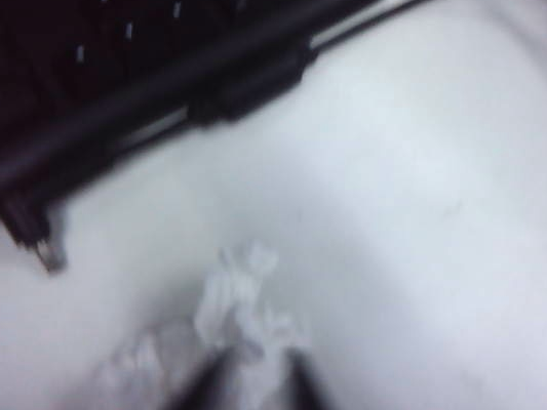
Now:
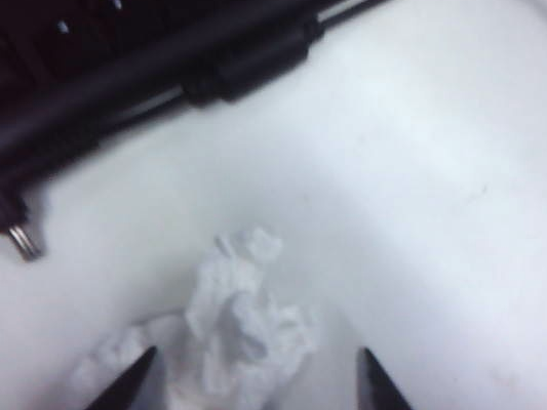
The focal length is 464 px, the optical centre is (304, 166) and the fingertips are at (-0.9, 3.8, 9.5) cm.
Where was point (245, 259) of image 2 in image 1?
[245, 272]
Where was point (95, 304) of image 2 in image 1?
[112, 312]
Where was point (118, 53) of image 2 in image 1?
[129, 78]
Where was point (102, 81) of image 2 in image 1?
[115, 105]
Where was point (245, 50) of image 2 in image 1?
[245, 75]
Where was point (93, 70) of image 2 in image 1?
[107, 94]
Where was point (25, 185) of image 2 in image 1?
[49, 202]
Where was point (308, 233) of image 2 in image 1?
[301, 246]
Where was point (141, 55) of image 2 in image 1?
[150, 80]
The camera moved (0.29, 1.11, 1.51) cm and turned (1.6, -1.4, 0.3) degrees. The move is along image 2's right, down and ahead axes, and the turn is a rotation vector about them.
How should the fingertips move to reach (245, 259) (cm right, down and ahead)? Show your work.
In image 1: (245, 272)
Lens distortion: small
Without the rotation = (245, 272) rotated by (-1.6, 1.4, -0.3) degrees = (257, 286)
Disparity in y = 286 − 259 = 27 px
Pixels from centre = 286 − 166 = 120 px
Depth = (focal length × move down − pixels from centre × move ahead) ÷ disparity = (464 × 1.11 − 120 × 1.51) ÷ 27 = (515.04 − 181.2) ÷ 27 = 333.84 ÷ 27 = 12.4 cm
Right of the camera = (x − centre x) × depth ÷ focal length = (245 − 304) × 12.4 ÷ 464 = -1.6 cm
Down from the camera = (y − centre y) × depth ÷ focal length = (259 − 166) × 12.4 ÷ 464 = 2.5 cm
Offset = (right, down, depth) − fingertips = (-1.6, 2.5, 12.4) − (-0.9, 3.8, 9.5) = (-0.7, -1.3, 2.9) cm
Between the fingers? no
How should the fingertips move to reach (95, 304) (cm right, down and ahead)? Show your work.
In image 1: (112, 312)
Lens distortion: small
Without the rotation = (112, 312) rotated by (-1.6, 1.4, -0.3) degrees = (124, 326)
Disparity in x = 124 − 95 = 29 px
Pixels from centre = 124 − 304 = -180 px
Depth = (focal length × move right − pixels from centre × move ahead) ÷ disparity = (464 × 0.29 − (-180) × 1.51) ÷ 29 = (134.56 − (-271.8)) ÷ 29 = 406.36 ÷ 29 = 14.0 cm
Right of the camera = (x − centre x) × depth ÷ focal length = (95 − 304) × 14.0 ÷ 464 = -6.3 cm
Down from the camera = (y − centre y) × depth ÷ focal length = (304 − 166) × 14.0 ÷ 464 = 4.2 cm
Offset = (right, down, depth) − fingertips = (-6.3, 4.2, 14.0) − (-0.9, 3.8, 9.5) = (-5.4, 0.4, 4.5) cm
Between the fingers? no
